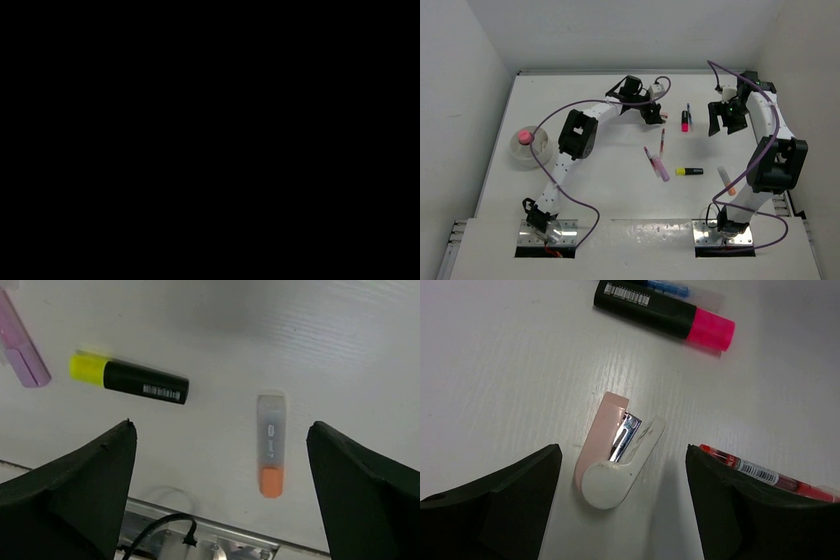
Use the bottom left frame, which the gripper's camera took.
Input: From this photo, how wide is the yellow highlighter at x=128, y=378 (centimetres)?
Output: Maybe 2.7 centimetres.
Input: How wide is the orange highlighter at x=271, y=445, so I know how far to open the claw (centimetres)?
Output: Close to 2.6 centimetres.
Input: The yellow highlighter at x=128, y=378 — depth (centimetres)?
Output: 30.3 centimetres from the camera.
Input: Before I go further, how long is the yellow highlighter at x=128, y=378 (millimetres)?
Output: That's around 107 millimetres.
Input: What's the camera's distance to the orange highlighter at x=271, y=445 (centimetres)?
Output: Depth: 31.8 centimetres.
